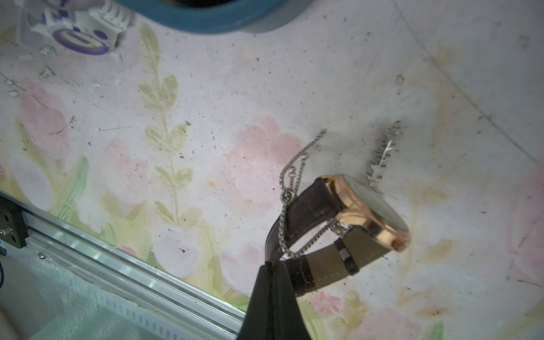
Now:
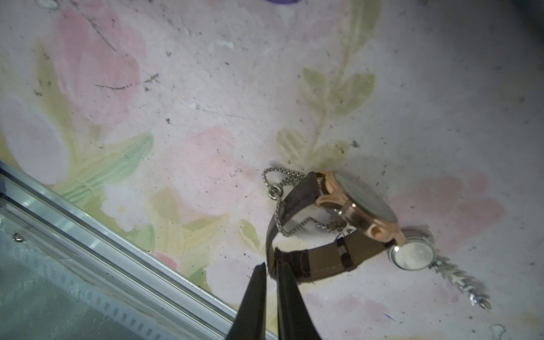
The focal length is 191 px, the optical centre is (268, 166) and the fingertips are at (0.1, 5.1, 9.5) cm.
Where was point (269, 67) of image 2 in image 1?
[122, 90]
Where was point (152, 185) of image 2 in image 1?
[98, 192]
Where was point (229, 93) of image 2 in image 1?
[111, 114]
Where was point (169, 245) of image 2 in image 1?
[125, 237]
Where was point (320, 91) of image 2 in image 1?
[152, 95]
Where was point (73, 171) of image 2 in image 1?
[57, 196]
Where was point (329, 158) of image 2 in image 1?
[179, 138]
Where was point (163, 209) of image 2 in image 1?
[111, 208]
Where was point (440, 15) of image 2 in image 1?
[186, 27]
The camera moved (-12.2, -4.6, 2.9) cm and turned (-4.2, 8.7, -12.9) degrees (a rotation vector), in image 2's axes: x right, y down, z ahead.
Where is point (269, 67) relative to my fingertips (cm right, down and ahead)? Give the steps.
Same point in image 1: (122, 90)
Lens distortion: small
With the camera's turn undone = (122, 90) rotated by (4.2, -8.7, 12.9) degrees = (90, 21)
Parallax in x = 90 - 269 = -179 px
Pixels from centre = 90 - 268 = -178 px
Depth = (focal length * move right - pixels from centre * move ahead) / parallax = (191 * (-12.2) - (-178) * 2.9) / (-179) = (-2330.2 - (-516.2)) / (-179) = -1814 / (-179) = 10.1 cm
Right of the camera: about 0.0 cm
Down from the camera: about -4.9 cm
Offset = (right, down, depth) - fingertips = (0.0, -4.9, 10.1) - (0.1, 5.1, 9.5) = (-0.1, -10.0, 0.6) cm
Between the fingers? no
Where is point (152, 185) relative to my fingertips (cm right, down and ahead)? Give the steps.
Same point in image 1: (98, 192)
Lens distortion: small
With the camera's turn undone = (98, 192) rotated by (4.2, -8.7, 12.9) degrees = (37, 132)
Parallax in x = 37 - 152 = -115 px
Pixels from centre = 37 - 268 = -231 px
Depth = (focal length * move right - pixels from centre * move ahead) / parallax = (191 * (-12.2) - (-231) * 2.9) / (-115) = (-2330.2 - (-669.9)) / (-115) = -1660.3 / (-115) = 14.4 cm
Right of the camera = (x - centre x) * depth / focal length = (152 - 268) * 14.4 / 191 = -8.7 cm
Down from the camera = (y - centre y) * depth / focal length = (185 - 166) * 14.4 / 191 = 1.4 cm
Offset = (right, down, depth) - fingertips = (-8.7, 1.4, 14.4) - (0.1, 5.1, 9.5) = (-8.8, -3.7, 4.9) cm
Between the fingers? no
